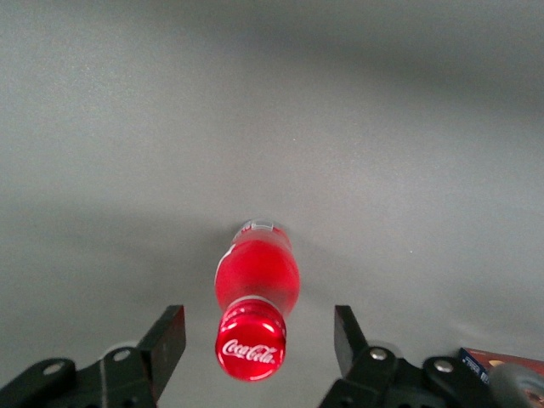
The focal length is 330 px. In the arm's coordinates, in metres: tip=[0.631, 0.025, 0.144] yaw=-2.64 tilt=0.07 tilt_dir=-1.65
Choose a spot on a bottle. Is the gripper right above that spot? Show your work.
Bottle: pixel (257, 280)
Where the gripper would land: (255, 316)
Offset right in the picture ≈ 0.001 m
Offset up in the picture ≈ 0.015 m
Picture right, in the arm's axes = (cos(yaw), sin(yaw)) = (cos(-2.64), sin(-2.64)) = (-0.877, -0.481)
Picture up, in the arm's axes = (-sin(yaw), cos(yaw)) = (0.481, -0.877)
Move = offset right × picture right + offset up × picture up = 0.001 × (-0.877, -0.481) + 0.015 × (0.481, -0.877) = (0.006, -0.014) m
New position = tip + move = (0.631, 0.025) + (0.006, -0.014) = (0.637, 0.011) m
Distance to move = √(0.006² + (-0.014)²) = 0.015 m
Lined up (within 0.02 m)? 0.015 < 0.02, so yes
